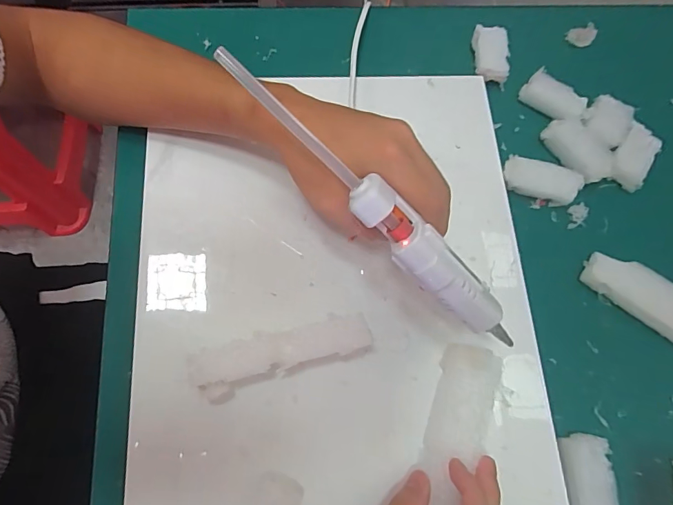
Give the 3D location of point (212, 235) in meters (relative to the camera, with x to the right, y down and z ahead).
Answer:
(-0.102, -0.013, 0.326)

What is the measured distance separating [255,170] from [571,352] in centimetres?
28.8

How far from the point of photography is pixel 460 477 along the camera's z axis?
0.892ft

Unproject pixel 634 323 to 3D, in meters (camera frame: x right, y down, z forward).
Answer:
(0.230, 0.056, 0.364)

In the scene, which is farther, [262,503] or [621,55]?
[621,55]

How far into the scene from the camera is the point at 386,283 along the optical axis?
332mm

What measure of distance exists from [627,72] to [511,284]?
10.02 inches

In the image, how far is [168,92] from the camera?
0.286 metres

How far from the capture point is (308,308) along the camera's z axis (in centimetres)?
31.0

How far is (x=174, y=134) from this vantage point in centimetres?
34.0

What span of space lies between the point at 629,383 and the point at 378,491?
0.213 meters

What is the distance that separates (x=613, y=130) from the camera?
397mm

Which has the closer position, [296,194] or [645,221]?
[296,194]

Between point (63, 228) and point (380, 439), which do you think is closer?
point (380, 439)

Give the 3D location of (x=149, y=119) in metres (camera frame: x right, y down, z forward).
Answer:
(-0.149, -0.105, 0.315)

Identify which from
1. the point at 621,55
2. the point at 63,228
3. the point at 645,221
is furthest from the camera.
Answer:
the point at 63,228

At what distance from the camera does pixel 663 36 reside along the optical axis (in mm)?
459

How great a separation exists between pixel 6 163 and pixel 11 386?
67.4 centimetres

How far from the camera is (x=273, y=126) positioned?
27.9 centimetres

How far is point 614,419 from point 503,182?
197 mm

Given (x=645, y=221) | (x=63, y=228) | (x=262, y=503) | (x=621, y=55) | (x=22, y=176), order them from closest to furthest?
(x=262, y=503)
(x=645, y=221)
(x=621, y=55)
(x=22, y=176)
(x=63, y=228)

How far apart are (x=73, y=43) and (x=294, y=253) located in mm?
231

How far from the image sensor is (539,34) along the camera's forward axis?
0.435 meters
